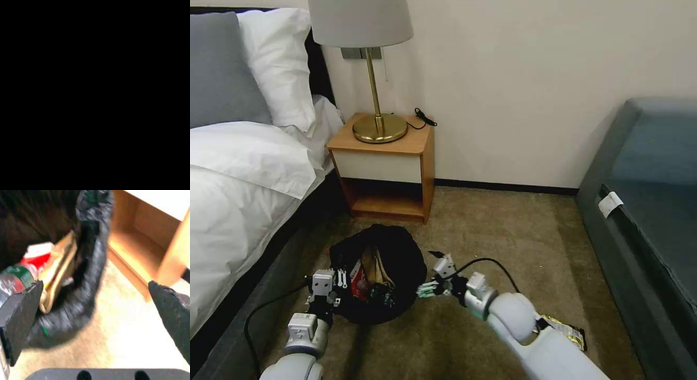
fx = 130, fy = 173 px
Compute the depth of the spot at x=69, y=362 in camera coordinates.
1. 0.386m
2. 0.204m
1
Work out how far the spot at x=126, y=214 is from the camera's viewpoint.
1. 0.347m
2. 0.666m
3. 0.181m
2
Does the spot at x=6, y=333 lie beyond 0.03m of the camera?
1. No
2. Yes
2
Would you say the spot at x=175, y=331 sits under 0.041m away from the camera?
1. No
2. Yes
1
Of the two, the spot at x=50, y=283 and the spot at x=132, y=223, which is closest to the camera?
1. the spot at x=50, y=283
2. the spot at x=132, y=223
1
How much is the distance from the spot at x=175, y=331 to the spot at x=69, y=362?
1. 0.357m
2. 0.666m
1
